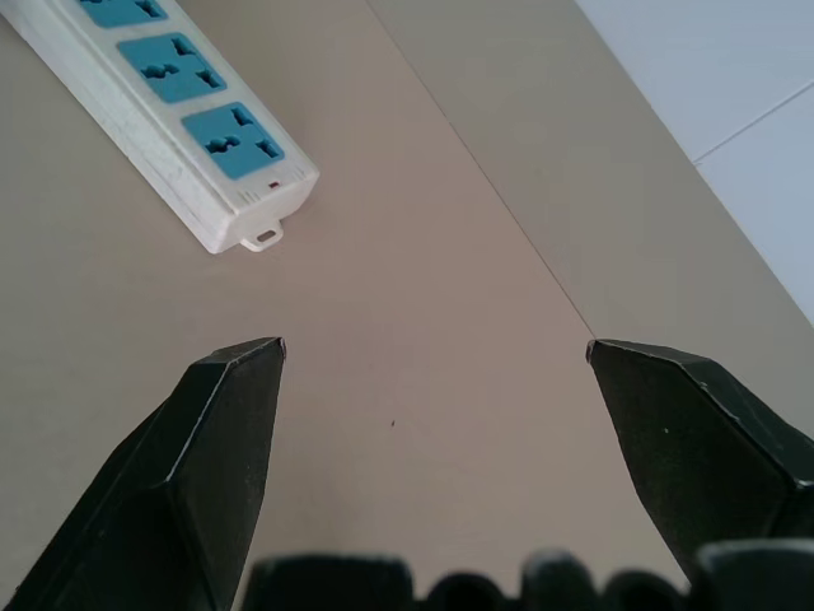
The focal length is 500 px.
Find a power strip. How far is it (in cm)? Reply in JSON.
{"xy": [134, 60], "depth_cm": 21.1}
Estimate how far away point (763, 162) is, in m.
0.551
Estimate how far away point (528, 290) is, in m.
0.377
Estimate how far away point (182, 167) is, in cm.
21.0
